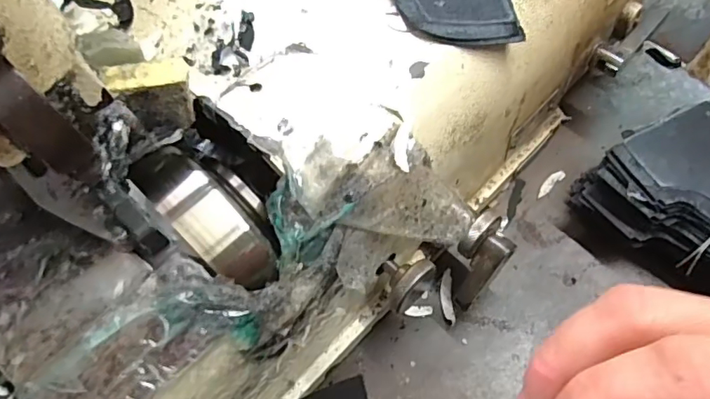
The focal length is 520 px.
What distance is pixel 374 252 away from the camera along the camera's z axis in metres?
0.28

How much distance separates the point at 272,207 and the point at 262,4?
0.13m

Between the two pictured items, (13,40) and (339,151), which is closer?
(13,40)

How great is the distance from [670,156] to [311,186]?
0.764 feet

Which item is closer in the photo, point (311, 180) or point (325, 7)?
point (311, 180)

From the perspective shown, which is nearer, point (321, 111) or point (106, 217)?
point (106, 217)

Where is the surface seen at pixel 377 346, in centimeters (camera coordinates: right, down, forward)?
(1.6, 9.4, 34.9)

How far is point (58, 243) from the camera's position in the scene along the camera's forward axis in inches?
9.55

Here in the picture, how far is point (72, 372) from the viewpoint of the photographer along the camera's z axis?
0.734 ft

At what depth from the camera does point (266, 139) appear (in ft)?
0.85

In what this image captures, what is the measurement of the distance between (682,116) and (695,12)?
0.511 feet

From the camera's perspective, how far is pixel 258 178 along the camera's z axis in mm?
280

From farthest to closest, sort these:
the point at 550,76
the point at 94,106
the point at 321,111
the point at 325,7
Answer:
1. the point at 550,76
2. the point at 325,7
3. the point at 321,111
4. the point at 94,106

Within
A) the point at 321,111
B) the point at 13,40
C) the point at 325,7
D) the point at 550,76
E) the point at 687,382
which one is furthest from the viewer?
the point at 550,76

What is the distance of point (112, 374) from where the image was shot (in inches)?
8.96

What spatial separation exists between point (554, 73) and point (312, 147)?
185mm

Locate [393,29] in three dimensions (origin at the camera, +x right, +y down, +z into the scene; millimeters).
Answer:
(22, -95, 286)

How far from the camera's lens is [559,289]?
1.163 feet

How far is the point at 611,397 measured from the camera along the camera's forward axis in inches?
4.76

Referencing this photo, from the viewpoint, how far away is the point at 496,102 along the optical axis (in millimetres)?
301

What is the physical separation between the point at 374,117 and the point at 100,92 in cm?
11.9

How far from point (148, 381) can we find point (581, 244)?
0.28 meters

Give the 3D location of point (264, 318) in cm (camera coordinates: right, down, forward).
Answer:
(-3.9, 5.2, 24.8)
